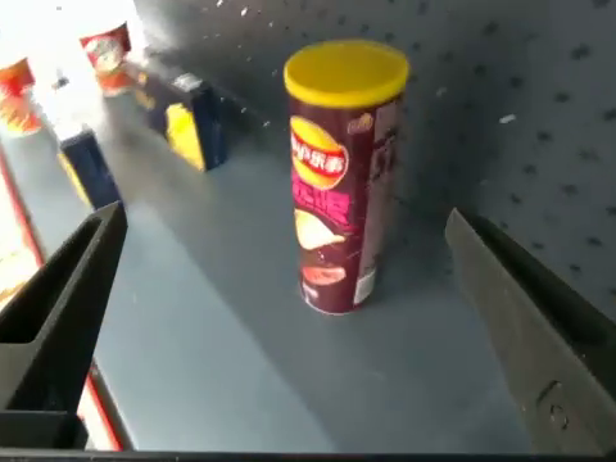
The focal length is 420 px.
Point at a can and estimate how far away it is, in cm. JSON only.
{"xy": [345, 75], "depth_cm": 23.2}
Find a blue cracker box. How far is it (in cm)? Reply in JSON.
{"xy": [175, 96], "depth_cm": 47.6}
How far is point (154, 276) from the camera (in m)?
0.415
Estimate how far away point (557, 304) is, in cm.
8.6
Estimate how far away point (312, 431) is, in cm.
30.6
